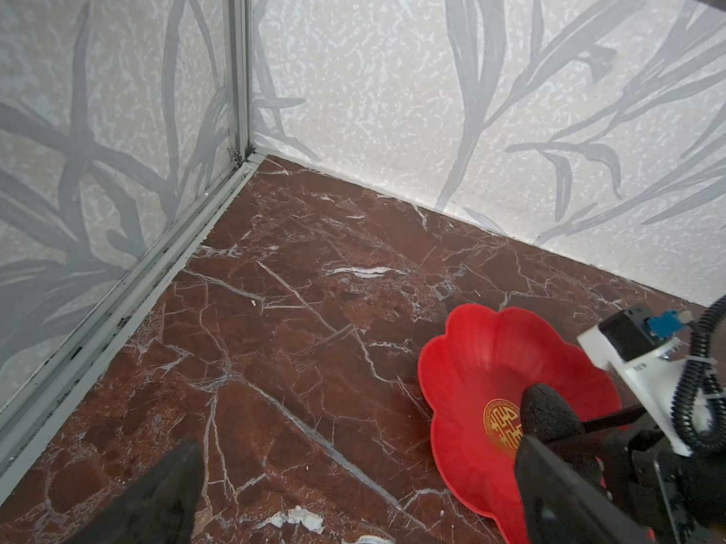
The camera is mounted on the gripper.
How much distance lies between point (x=608, y=331) and the avocado @ (x=548, y=409), point to point, in metres? Digits only.
0.11
How much farther than the avocado @ (x=548, y=409) is point (x=694, y=137) from the camera, in metres? Digits only.
0.16
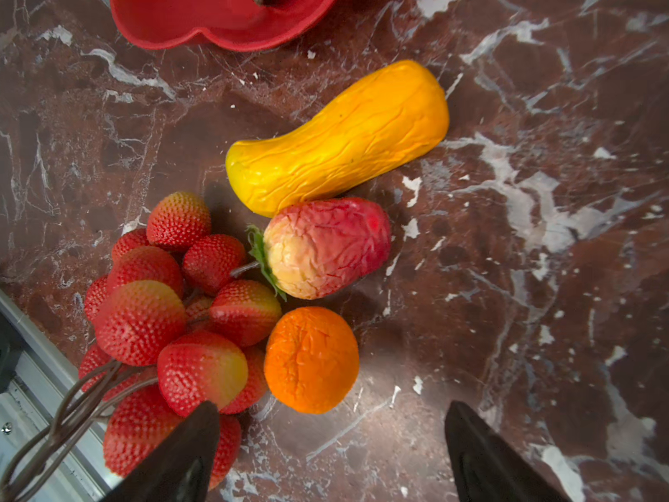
How much distance lies between point (x=564, y=278) and the small orange @ (x=311, y=359), point to point, in metres? Digits only.
0.13
How much farther than the small orange @ (x=311, y=359) is point (x=65, y=114) from the camera, in metres? Digits only.
0.12
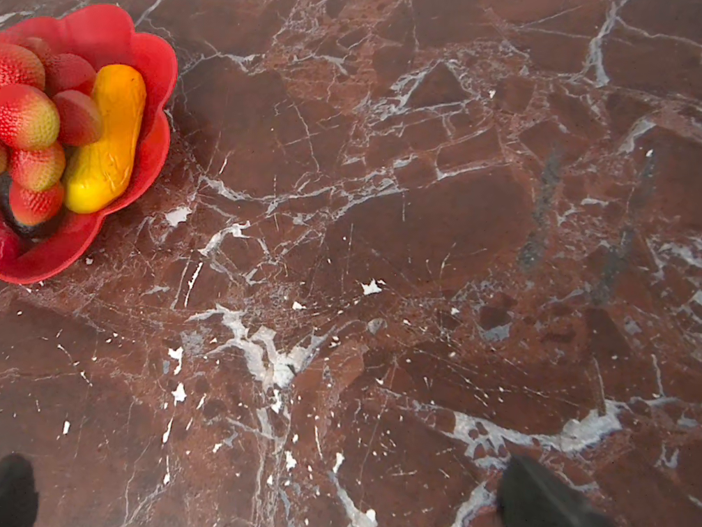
How much distance lies between point (x=371, y=308) and point (x=472, y=167), point to point, in metres? Digits only.
0.12
How much farther than point (x=644, y=412) is the bench @ (x=479, y=149) from the camera, in metres? Digits only.
0.06
